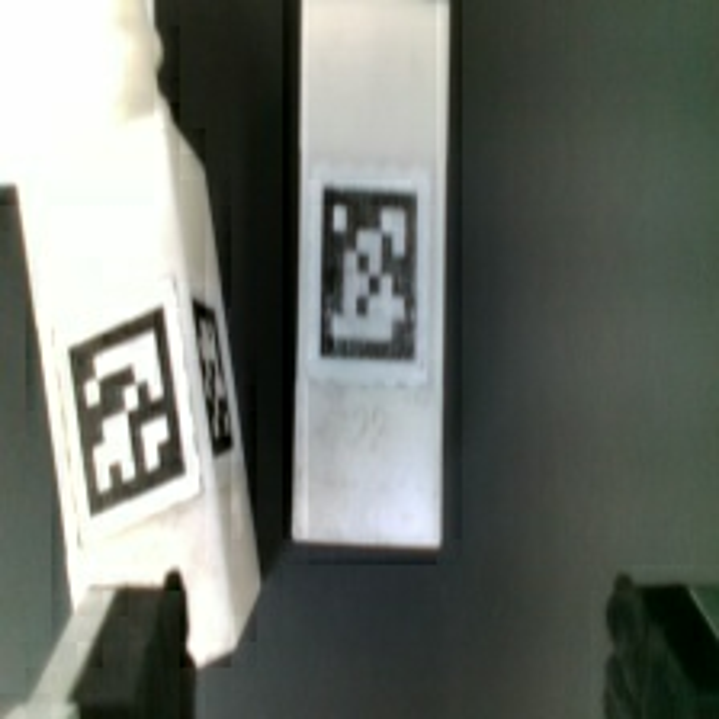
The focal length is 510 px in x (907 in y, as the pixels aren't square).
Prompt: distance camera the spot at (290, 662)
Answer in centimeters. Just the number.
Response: 13.3

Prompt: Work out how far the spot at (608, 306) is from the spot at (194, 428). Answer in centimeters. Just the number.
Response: 10.8

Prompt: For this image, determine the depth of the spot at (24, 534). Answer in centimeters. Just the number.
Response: 13.1

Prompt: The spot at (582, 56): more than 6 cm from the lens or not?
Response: Yes

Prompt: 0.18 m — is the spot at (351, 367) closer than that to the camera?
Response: Yes

